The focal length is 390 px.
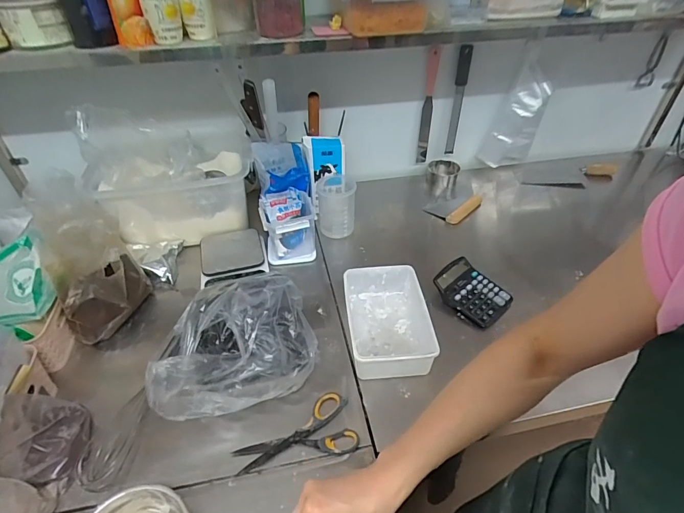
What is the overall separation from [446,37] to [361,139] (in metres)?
0.45

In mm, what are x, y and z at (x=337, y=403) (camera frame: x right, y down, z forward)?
(-8, 245, 654)

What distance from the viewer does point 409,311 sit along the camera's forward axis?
0.80m

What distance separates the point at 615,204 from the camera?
4.252ft

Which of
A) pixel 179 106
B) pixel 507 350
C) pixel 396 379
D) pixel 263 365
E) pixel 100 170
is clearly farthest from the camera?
pixel 179 106

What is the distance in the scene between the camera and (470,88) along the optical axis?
1044mm

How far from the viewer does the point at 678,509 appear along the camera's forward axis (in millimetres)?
226

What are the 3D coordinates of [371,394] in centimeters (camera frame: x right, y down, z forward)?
(5.2, 24.1, 68.6)

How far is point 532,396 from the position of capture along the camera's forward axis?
1.334 ft

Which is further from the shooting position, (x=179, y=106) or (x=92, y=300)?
(x=179, y=106)

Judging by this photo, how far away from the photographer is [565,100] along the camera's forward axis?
1137mm

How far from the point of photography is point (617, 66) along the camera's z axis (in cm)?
111.5

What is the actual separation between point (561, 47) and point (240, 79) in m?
0.82

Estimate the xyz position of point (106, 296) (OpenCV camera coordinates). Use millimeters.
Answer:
(-429, 72, 716)

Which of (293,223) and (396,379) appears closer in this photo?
(396,379)

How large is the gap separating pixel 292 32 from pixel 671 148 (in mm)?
1335

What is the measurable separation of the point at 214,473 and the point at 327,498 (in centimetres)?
27.9

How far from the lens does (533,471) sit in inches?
18.89

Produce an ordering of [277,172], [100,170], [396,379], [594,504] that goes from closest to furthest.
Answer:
[594,504], [396,379], [100,170], [277,172]

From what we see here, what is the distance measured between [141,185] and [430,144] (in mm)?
791

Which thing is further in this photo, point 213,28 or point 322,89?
point 322,89

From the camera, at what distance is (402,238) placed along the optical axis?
3.354 ft

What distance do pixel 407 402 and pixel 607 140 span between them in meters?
1.16
